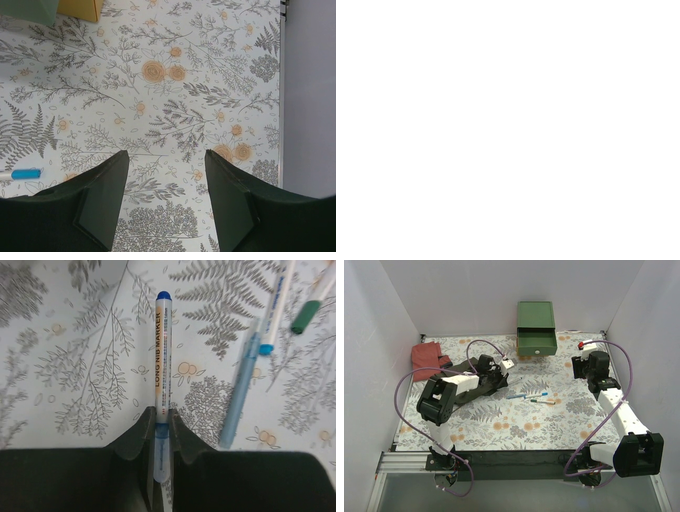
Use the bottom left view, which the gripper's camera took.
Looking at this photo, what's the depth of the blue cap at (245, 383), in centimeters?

Around 17.8 cm.

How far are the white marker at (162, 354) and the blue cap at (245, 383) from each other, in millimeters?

The distance is about 86 mm.

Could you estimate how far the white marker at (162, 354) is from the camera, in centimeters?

13.4 cm or so.

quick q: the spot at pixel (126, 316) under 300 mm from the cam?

Yes.

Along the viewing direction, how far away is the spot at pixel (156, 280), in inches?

I'd say 7.3 in.

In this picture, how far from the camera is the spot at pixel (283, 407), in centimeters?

The spot at pixel (283, 407) sits about 18.8 cm away.

